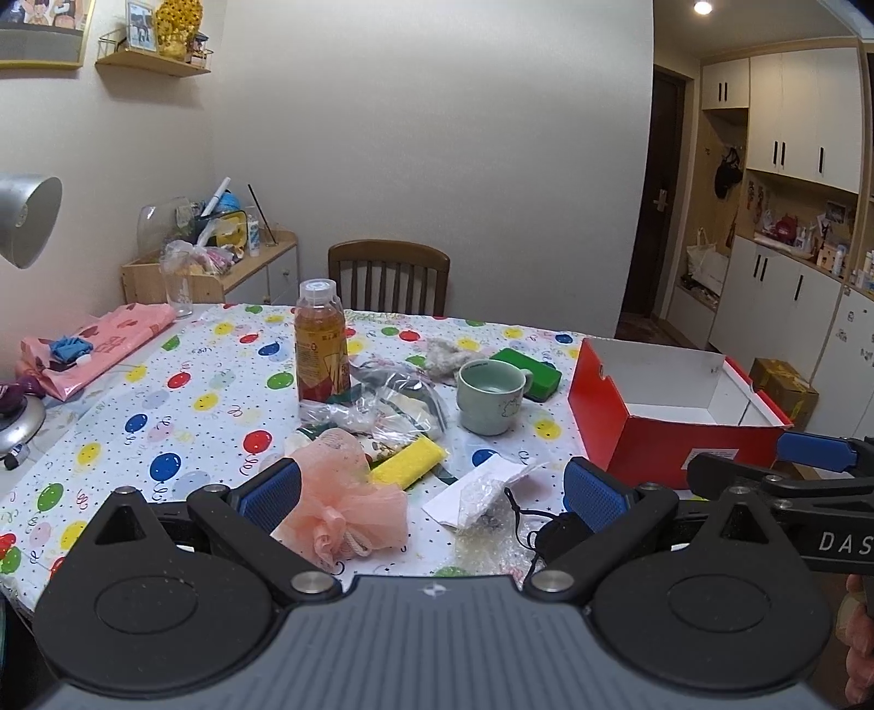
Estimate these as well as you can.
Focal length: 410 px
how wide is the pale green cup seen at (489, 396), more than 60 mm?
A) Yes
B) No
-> A)
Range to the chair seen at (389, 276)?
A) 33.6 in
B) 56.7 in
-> B)
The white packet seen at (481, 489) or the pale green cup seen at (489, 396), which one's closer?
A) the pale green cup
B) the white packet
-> B)
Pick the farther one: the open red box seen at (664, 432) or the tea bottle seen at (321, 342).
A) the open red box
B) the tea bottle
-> B)
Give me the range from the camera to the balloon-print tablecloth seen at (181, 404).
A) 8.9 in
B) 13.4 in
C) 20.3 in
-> C)
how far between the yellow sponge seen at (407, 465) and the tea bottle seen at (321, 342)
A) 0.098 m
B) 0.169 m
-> B)
